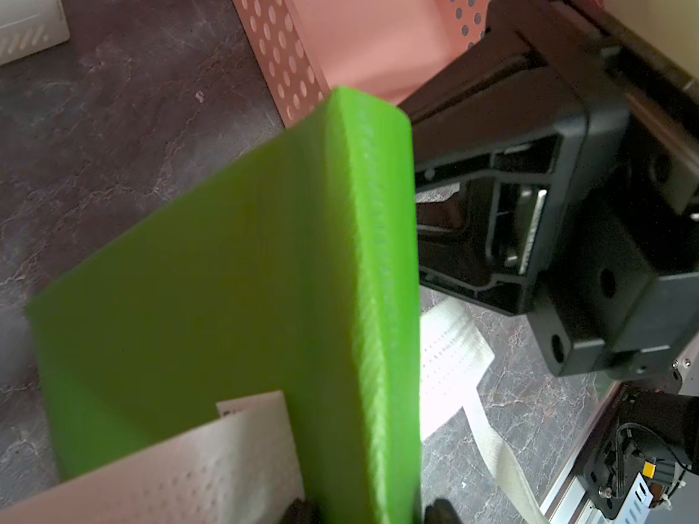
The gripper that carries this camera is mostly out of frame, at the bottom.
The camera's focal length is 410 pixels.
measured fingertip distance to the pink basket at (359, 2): 37 centimetres.
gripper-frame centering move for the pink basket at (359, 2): Left 1 centimetre / up 13 centimetres.
